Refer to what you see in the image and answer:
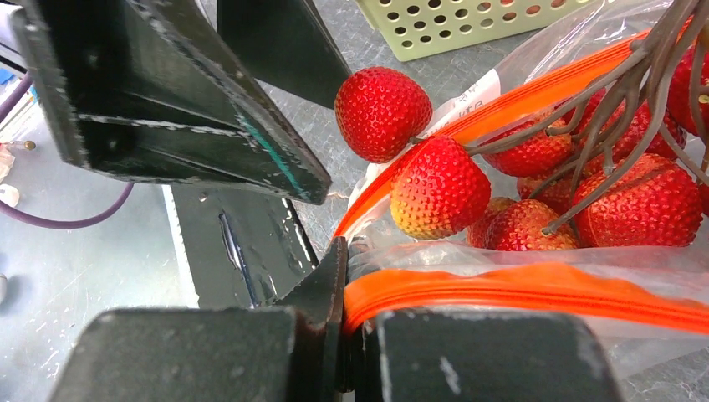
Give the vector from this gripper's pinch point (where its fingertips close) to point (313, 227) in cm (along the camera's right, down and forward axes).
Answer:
(-3.0, 0.3, 14.3)

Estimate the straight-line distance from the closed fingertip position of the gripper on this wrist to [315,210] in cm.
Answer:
15.0

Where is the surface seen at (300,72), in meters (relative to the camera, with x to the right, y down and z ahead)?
(-0.025, -0.063, 0.175)

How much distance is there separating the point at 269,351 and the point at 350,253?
0.301 ft

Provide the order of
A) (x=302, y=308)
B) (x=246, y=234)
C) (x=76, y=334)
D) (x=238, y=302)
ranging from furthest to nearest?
(x=76, y=334), (x=246, y=234), (x=238, y=302), (x=302, y=308)

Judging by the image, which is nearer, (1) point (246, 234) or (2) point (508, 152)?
(2) point (508, 152)

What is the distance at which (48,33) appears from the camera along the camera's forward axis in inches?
3.44

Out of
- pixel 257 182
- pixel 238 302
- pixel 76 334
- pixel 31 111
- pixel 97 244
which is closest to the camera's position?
pixel 257 182

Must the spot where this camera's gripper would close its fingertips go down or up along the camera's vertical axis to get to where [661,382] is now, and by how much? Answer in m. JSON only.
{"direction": "down", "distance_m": 0.070}

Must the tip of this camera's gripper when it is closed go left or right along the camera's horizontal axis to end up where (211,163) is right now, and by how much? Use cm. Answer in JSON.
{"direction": "left", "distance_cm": 4.9}

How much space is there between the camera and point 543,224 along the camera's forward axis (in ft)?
0.45

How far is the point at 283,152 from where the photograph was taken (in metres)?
0.12

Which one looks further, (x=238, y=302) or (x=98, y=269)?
(x=98, y=269)

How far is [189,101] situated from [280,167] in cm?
3.5

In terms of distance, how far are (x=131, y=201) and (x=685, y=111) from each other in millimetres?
469

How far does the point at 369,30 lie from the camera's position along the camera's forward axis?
33.4 cm

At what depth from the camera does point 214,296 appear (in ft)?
1.02

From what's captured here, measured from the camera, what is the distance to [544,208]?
0.14 metres

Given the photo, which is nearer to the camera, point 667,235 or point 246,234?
point 667,235

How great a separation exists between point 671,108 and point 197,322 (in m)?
0.16

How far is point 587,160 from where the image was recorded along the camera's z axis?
13.1 centimetres

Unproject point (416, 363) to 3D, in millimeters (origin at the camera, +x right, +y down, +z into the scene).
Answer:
(5, 14, 31)

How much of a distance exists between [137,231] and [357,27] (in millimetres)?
313

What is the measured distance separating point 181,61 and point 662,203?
0.15 m

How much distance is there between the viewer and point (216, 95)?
0.360 ft

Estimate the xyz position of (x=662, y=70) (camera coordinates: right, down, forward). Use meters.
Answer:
(0.091, -0.038, 0.105)

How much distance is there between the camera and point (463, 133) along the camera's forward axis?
0.14m
